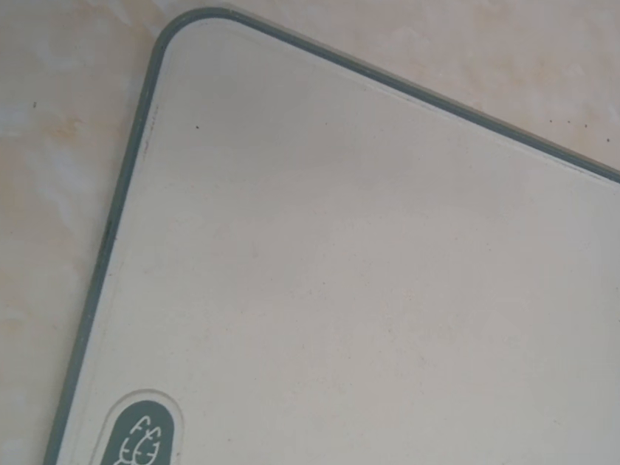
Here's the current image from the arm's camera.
Which is farther from the spot the photo was taken from, pixel <315, 101> or pixel <25, 180>?
Answer: pixel <315, 101>
Distance, pixel <317, 373> to pixel <6, 123>? Answer in cm.
Answer: 18.8
What is the distance between pixel <184, 418> and pixel <315, 101>, measured point to point? Answer in cm.
Answer: 17.5
Please tell me the depth of pixel <576, 138> as seen from the camera. Answer in cm.
Answer: 35.2
